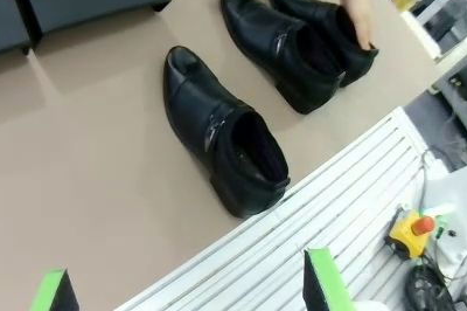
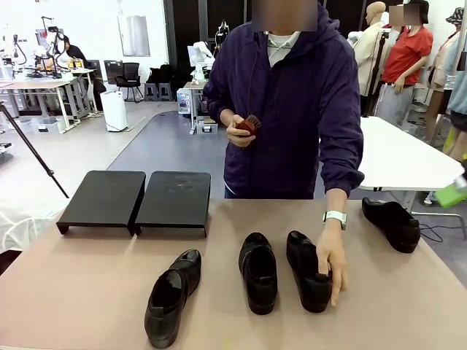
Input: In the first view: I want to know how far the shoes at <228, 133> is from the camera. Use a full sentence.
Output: The camera's distance to the shoes at <228, 133> comes out to 52.2 centimeters.
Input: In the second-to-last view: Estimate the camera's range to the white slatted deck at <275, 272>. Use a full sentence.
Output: The z-distance from the camera to the white slatted deck at <275, 272> is 71.8 centimeters.
